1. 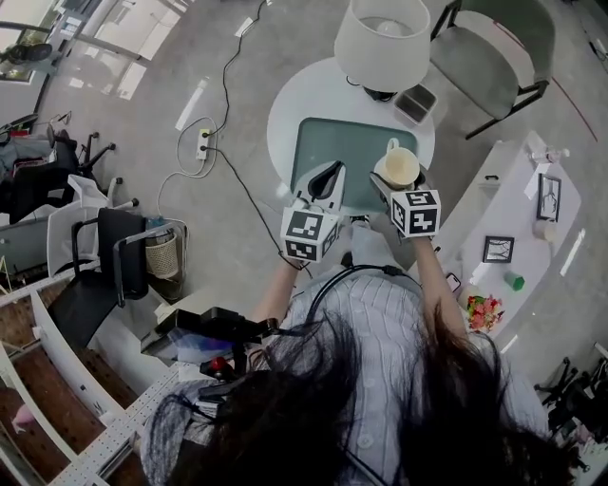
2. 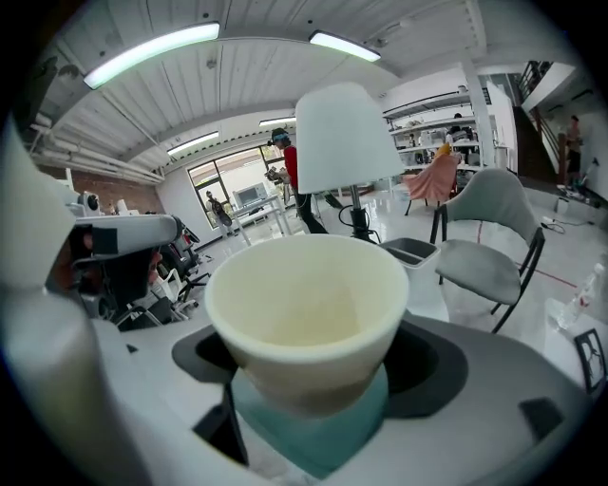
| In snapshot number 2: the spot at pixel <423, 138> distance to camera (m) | 1.9 |
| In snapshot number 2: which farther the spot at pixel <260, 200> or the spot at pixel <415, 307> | spot at pixel <260, 200> |
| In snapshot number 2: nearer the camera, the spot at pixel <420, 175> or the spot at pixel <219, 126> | spot at pixel <420, 175> |
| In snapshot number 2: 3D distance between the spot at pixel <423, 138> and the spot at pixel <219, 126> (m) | 4.4 |
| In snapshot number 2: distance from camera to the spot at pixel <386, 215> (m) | 2.2 |
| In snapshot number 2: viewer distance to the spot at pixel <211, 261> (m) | 2.7 |
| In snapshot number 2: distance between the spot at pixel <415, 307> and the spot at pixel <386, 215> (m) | 2.3 |
